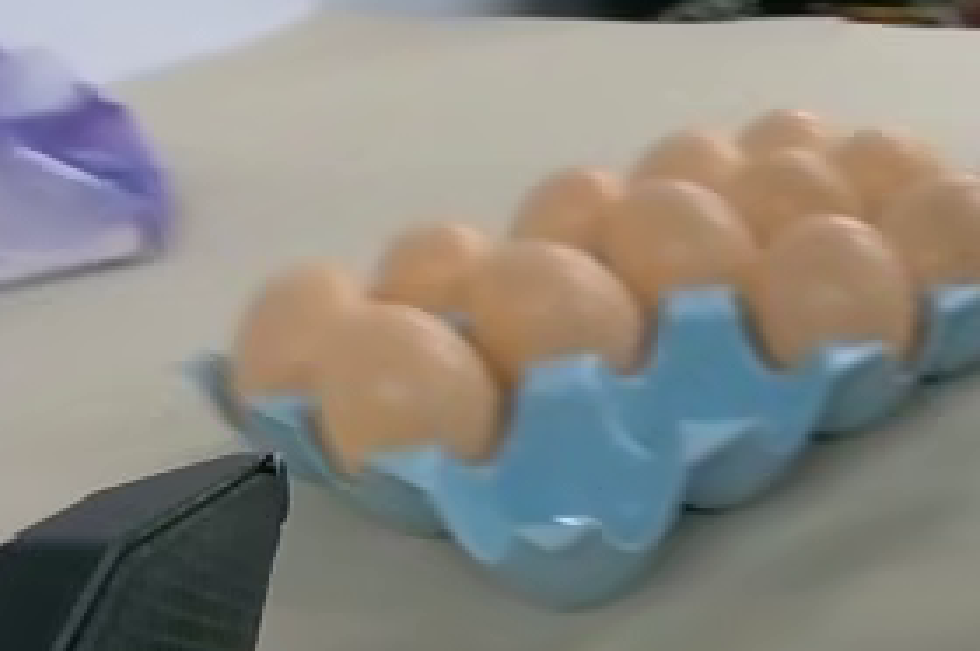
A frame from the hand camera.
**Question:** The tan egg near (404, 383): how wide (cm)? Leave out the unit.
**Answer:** 4.0

